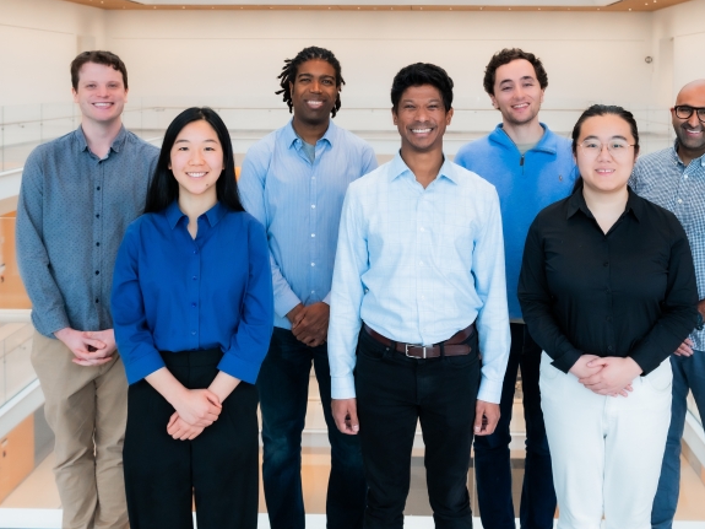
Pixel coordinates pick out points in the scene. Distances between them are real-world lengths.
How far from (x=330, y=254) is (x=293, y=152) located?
393 mm

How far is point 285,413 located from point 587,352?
3.56 feet

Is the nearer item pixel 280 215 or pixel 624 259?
pixel 624 259

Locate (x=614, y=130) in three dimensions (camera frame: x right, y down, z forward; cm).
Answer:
(78, -40, 241)

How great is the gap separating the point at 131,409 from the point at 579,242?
4.61 ft

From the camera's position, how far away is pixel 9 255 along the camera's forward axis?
11.5 feet

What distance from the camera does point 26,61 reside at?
20.3 m

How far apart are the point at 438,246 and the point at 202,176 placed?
0.73 meters

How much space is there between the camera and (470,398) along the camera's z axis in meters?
2.52

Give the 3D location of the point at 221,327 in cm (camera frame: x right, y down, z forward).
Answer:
(-38, 18, 241)

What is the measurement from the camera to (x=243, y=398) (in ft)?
7.97

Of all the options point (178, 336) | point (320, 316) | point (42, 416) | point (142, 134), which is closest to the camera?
point (178, 336)

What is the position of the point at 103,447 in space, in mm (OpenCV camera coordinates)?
(-850, 625, 2862)

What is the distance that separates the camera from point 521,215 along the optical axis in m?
2.95

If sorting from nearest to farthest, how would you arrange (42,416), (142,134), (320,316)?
(320,316) → (42,416) → (142,134)

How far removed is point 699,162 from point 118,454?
2.25m

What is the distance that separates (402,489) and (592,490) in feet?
1.91

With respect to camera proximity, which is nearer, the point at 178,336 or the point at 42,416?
the point at 178,336

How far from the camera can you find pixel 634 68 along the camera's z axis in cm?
2322

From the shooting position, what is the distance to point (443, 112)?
2.59m

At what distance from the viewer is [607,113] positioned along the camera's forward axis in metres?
2.47

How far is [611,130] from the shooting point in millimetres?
2416

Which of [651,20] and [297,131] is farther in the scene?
[651,20]
